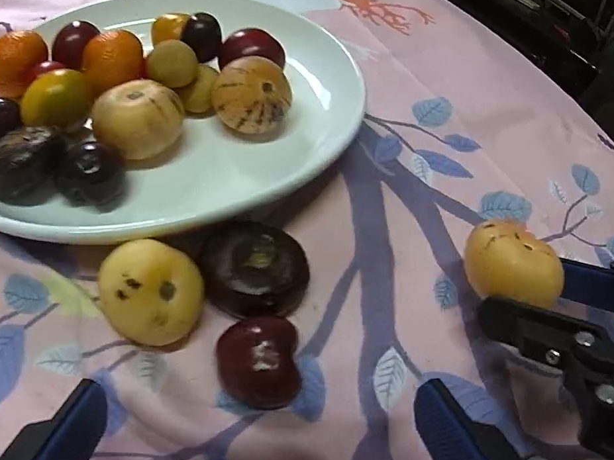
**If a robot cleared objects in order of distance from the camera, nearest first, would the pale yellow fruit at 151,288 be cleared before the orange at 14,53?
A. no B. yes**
B

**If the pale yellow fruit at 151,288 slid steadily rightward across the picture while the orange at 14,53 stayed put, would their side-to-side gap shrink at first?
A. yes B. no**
B

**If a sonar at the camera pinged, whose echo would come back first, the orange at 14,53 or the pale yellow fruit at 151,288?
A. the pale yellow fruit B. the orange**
A

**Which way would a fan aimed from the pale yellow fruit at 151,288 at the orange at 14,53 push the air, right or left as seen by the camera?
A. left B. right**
A

